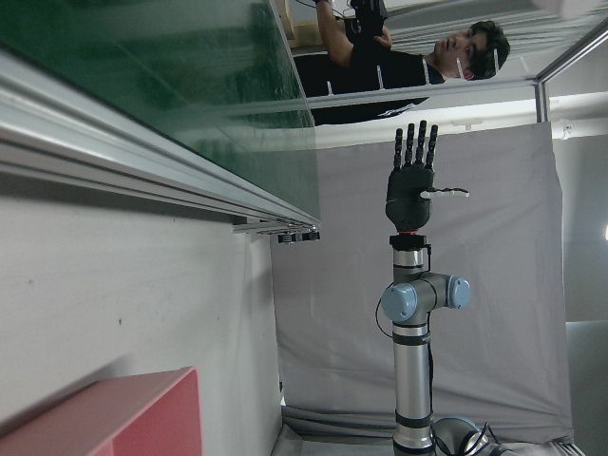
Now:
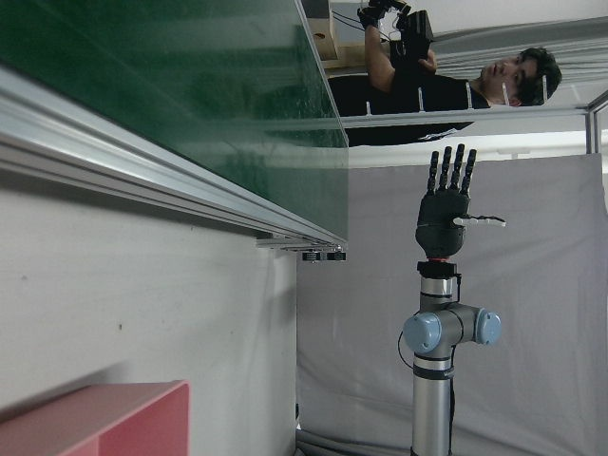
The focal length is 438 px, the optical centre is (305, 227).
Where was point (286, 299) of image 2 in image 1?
[263, 282]
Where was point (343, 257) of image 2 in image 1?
[317, 237]
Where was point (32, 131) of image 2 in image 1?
[107, 149]
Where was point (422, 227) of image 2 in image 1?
[391, 202]
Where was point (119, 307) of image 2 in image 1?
[117, 302]
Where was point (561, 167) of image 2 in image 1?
[516, 137]
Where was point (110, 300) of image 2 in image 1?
[109, 297]
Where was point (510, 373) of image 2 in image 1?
[478, 333]
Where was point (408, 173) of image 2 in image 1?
[372, 150]
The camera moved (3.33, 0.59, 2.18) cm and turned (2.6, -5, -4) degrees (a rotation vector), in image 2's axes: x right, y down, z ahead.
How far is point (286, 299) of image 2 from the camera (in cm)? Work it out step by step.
Match in image 1: (263, 282)
Lens distortion: small
Without the rotation = (263, 282) rotated by (-2.6, 5, 4) degrees = (297, 300)
Parallax in x = 297 − 286 = 11 px
Pixels from centre = 297 − 305 = -8 px
Depth = (focal length × move right − pixels from centre × move ahead) / parallax = (438 × 3.33 − (-8) × 2.18) / 11 = (1458.54 − (-17.44)) / 11 = 1475.98 / 11 = 134.2 cm
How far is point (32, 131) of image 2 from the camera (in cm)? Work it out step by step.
Match in image 1: (107, 149)
Lens distortion: small
Without the rotation = (107, 149) rotated by (-2.6, 5, 4) degrees = (158, 160)
Parallax in x = 158 − 32 = 126 px
Pixels from centre = 158 − 305 = -147 px
Depth = (focal length × move right − pixels from centre × move ahead) / parallax = (438 × 3.33 − (-147) × 2.18) / 126 = (1458.54 − (-320.46)) / 126 = 1779 / 126 = 14.1 cm
